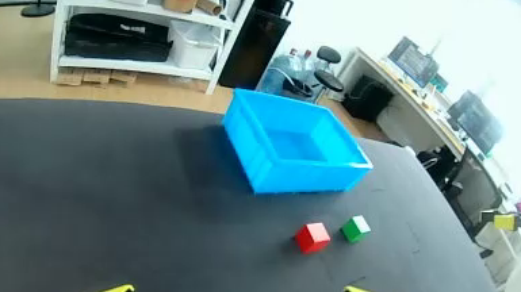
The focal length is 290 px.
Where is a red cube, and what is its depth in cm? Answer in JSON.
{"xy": [313, 239], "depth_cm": 35.4}
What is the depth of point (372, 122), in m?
3.025
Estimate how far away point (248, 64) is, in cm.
205.1
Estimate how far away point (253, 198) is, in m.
0.400
